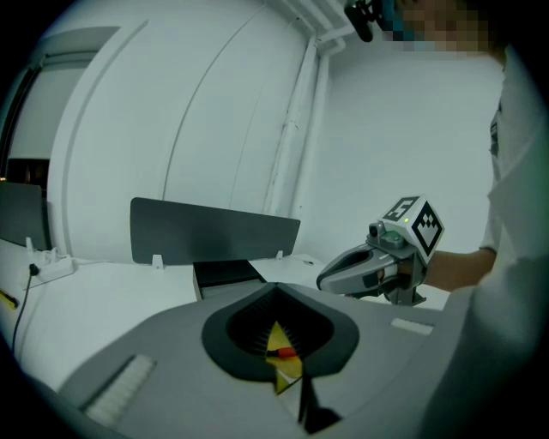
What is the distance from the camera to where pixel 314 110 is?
0.77 m

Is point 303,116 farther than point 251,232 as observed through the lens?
Yes

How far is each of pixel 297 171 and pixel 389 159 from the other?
60.8cm

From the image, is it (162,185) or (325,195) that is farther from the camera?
(325,195)

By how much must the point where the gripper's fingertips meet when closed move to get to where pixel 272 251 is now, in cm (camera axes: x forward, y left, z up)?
(60.1, 2.2, -12.9)

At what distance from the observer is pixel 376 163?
25.93 inches

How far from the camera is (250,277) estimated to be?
393 mm

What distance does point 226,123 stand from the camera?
50.8 cm

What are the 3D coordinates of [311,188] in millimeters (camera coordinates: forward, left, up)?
(936, -277, 232)

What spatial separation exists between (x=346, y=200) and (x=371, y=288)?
76.1cm

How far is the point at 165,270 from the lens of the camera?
375 mm

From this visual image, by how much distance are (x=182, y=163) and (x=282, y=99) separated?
70.5 centimetres

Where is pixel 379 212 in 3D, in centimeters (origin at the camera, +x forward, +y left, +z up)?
(64.5, -62.0, 4.1)

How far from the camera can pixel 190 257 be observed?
1.462ft

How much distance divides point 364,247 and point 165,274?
57.8cm

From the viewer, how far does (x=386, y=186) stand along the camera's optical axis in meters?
0.62

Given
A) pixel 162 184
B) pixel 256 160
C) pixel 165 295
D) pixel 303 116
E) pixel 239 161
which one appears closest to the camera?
pixel 165 295

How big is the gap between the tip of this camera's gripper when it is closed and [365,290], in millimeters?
118

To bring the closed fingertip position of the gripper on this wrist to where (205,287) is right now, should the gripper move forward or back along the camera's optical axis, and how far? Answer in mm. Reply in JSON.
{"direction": "forward", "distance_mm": 192}

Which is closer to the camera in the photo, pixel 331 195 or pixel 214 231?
pixel 214 231

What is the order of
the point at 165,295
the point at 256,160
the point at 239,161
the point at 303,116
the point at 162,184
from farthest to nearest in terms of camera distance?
the point at 303,116, the point at 256,160, the point at 239,161, the point at 162,184, the point at 165,295

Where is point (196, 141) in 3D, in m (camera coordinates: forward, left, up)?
(0.456, 0.336, 0.331)

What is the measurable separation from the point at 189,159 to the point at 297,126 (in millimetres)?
604

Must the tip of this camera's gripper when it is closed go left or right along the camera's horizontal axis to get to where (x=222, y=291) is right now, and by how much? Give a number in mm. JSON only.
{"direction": "left", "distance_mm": 150}

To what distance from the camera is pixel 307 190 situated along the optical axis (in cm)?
85.7

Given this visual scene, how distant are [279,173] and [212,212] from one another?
0.39 m

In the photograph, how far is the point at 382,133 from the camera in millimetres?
622
